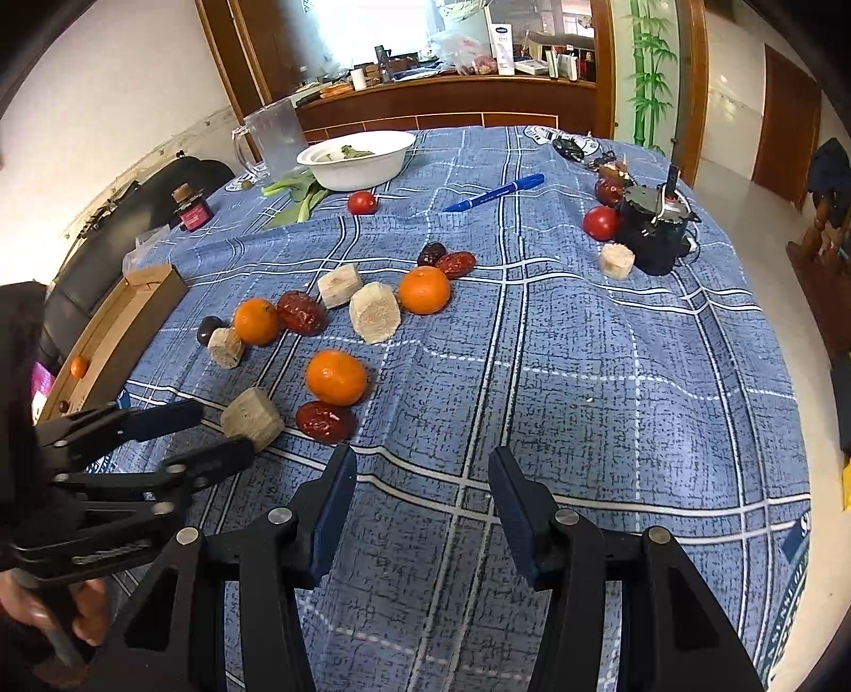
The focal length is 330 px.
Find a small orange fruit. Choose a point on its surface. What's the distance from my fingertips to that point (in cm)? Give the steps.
Where the fingertips would meet: at (423, 457), depth: about 12.9 cm
Small orange fruit: at (335, 376), depth: about 16.5 cm
Ahead = object depth - fingertip depth = 16.5 - 12.9 = 3.6 cm
Right of the fingertips: about -4.5 cm
Down from the fingertips: about -3.2 cm
Total distance = sqrt(ahead^2 + right^2 + down^2) = sqrt(3.6^2 + (-4.5)^2 + (-3.2)^2) = 6.6 cm
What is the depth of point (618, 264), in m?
0.195
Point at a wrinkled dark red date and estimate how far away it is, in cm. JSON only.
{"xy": [302, 313], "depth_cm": 21.3}
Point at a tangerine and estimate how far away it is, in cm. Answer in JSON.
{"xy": [255, 318], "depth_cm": 21.1}
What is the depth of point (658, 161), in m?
0.318
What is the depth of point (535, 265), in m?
0.211
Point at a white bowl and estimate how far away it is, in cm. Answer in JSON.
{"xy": [376, 142], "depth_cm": 37.6}
